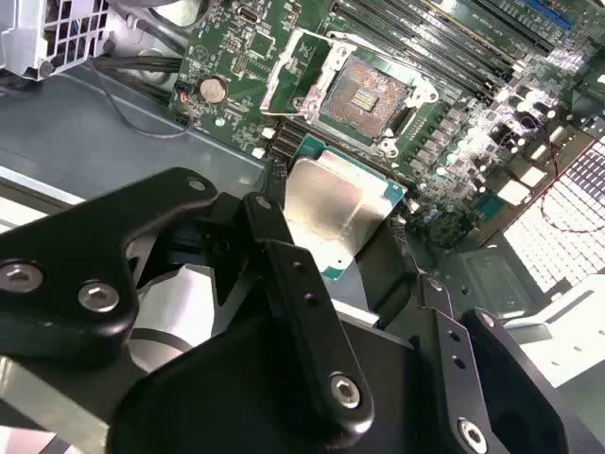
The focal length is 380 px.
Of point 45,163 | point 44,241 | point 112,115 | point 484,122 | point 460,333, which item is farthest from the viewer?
point 484,122

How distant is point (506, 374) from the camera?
0.101m

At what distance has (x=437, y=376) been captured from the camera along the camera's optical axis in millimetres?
81

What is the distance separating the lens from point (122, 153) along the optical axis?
25.7 cm

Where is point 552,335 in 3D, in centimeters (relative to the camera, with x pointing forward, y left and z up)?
(25.7, -17.4, -7.7)

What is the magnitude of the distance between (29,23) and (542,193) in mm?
378

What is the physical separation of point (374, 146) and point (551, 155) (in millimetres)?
147

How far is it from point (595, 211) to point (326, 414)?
29.5 cm

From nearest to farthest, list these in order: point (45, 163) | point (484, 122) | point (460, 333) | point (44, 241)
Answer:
point (44, 241)
point (460, 333)
point (45, 163)
point (484, 122)

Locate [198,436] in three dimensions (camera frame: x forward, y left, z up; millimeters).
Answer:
(55, 15, -31)

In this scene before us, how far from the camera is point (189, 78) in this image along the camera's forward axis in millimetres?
302

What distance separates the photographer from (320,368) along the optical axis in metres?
0.066

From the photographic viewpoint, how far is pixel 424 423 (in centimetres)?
7.4

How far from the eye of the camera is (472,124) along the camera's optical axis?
31.5cm

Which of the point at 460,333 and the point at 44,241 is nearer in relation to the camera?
the point at 44,241

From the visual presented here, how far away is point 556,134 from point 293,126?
0.709ft

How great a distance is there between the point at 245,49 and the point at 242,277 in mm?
241

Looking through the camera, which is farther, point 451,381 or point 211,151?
point 211,151

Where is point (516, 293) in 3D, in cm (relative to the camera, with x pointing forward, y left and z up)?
(28.2, -16.3, -5.3)

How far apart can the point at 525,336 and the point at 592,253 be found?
7.4 cm

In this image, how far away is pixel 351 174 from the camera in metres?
0.152

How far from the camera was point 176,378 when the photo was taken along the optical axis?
0.061 metres

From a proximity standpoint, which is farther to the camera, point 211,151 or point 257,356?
point 211,151
